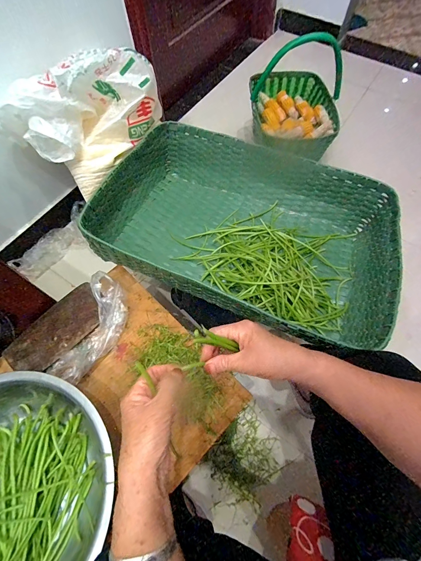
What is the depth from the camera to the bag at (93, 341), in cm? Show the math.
Edge pixels: (117, 283), (69, 382)
Actual span across the line of sight ~ 22.0 cm
Span in pixels = sqrt((117 - 69)**2 + (382 - 283)**2) = 110 px
Focal length ~ 270 px
Depth = focal length * actual span / span in pixels = 270 * 22.0 / 110 = 54.0 cm
